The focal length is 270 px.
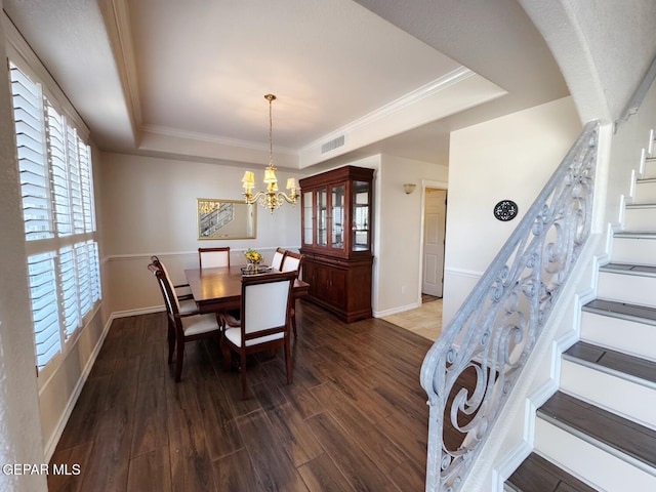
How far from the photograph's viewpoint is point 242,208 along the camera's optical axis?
488cm

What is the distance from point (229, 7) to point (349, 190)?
2432 mm

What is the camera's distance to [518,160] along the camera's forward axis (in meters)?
2.48

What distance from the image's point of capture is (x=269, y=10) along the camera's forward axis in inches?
67.1

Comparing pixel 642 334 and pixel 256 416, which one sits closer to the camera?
pixel 642 334

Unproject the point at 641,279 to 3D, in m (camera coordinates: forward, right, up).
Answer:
(1.42, 1.65, -0.18)

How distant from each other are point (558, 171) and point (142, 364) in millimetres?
3628

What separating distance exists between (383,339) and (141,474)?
8.25ft

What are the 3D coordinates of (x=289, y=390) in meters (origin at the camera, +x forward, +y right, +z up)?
(2.33, -0.33, -1.24)

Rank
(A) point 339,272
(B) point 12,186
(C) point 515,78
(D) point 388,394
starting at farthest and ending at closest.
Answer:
(A) point 339,272 → (D) point 388,394 → (C) point 515,78 → (B) point 12,186

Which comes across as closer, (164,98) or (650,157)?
(650,157)

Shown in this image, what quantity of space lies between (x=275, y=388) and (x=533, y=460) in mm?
1815

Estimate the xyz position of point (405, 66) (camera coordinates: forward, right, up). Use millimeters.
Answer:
(2262, 649, 1509)

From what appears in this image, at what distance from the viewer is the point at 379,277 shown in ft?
13.3

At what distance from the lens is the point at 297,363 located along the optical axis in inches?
108

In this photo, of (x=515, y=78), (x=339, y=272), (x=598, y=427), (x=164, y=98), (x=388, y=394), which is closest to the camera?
(x=598, y=427)

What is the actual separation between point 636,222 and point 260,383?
301 centimetres

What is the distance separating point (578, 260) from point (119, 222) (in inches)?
202

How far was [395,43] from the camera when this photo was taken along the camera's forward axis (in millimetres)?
1978

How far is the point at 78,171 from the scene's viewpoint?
2543 mm

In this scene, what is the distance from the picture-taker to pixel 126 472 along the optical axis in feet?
5.14

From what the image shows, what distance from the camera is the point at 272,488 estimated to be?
1475mm

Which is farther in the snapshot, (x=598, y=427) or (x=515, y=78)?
(x=515, y=78)
